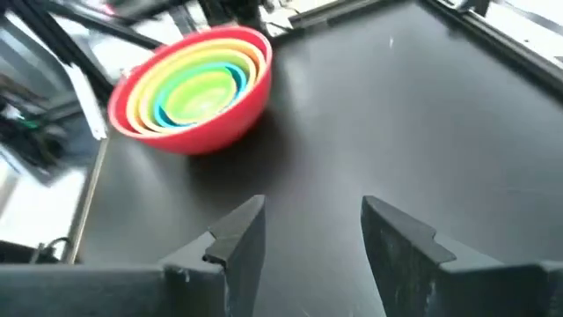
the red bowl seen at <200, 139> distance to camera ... 41.4 centimetres
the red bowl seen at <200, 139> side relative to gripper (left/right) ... left
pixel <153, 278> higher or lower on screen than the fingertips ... lower
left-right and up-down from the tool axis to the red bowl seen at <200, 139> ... left 13.1 centimetres; down 6.3 centimetres
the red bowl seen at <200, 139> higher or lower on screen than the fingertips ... higher
